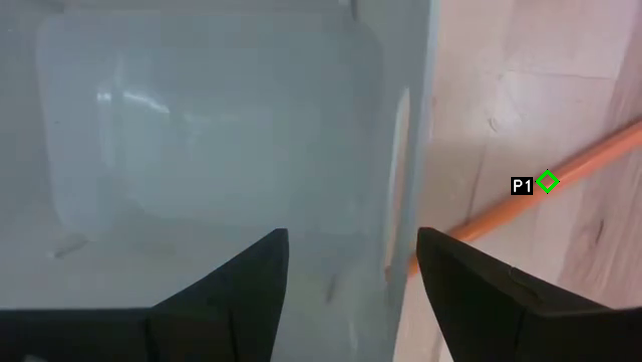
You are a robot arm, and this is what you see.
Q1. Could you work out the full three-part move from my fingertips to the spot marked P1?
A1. Right by 87 mm, up by 7 mm, forward by 35 mm.

